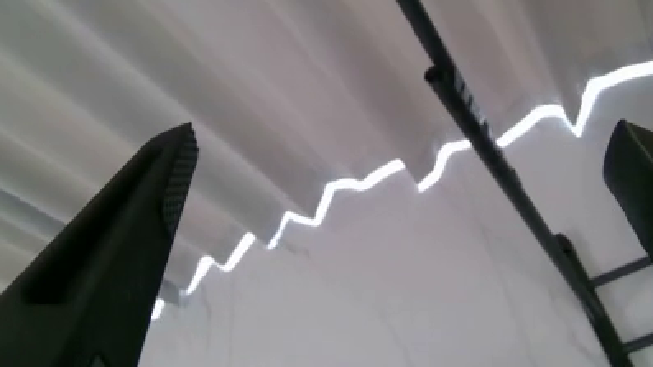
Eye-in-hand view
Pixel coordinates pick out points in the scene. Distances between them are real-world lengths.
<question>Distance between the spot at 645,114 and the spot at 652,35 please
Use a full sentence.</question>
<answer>As the crow flies, the spot at 645,114 to the spot at 652,35 is 0.219 meters.</answer>
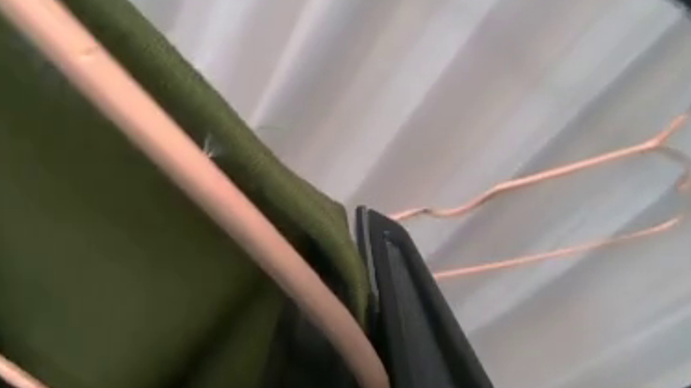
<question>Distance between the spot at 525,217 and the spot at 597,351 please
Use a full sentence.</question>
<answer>As the crow flies, the spot at 525,217 to the spot at 597,351 is 0.312 meters.</answer>
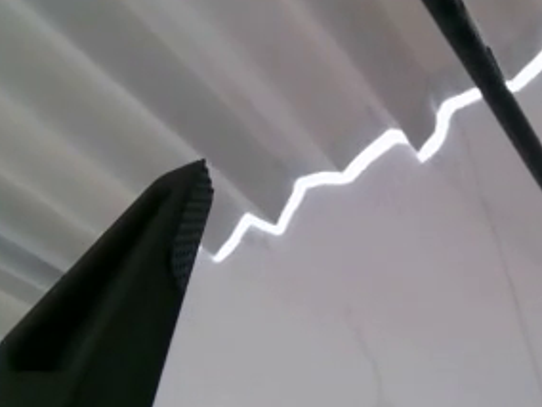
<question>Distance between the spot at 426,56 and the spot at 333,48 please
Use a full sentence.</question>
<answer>As the crow flies, the spot at 426,56 to the spot at 333,48 is 0.188 meters.</answer>
